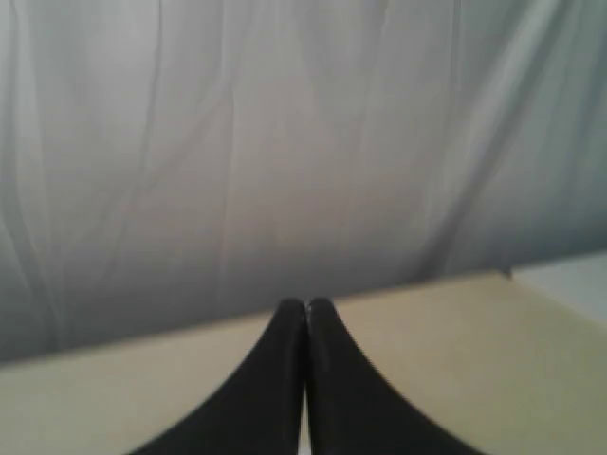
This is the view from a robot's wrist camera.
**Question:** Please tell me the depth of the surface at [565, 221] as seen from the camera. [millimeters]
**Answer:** 1238 millimeters

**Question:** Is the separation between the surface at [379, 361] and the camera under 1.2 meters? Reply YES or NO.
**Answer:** YES

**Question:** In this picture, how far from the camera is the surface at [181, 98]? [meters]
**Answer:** 0.641 meters

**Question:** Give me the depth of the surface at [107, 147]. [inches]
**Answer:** 24.1 inches

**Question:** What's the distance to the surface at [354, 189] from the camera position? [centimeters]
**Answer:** 86.5 centimeters

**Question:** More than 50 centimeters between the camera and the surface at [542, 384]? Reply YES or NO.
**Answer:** YES

